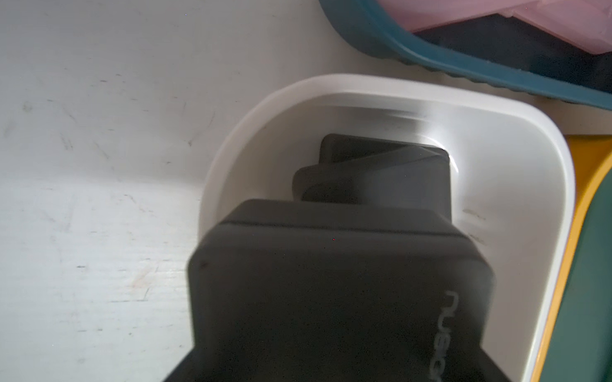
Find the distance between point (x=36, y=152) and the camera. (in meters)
0.138
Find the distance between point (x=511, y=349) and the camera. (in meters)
0.149
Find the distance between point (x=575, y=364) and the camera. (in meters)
0.165
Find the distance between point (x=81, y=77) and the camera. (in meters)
0.133
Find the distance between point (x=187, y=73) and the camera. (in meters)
0.138
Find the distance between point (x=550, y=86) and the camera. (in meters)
0.101
